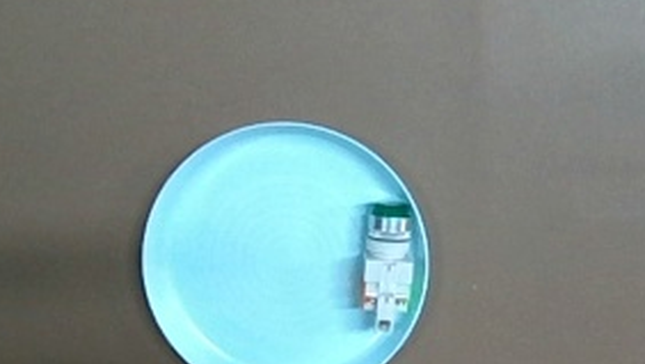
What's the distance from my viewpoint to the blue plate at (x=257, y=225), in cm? 58.1 cm
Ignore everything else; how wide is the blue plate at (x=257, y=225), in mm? 185 mm
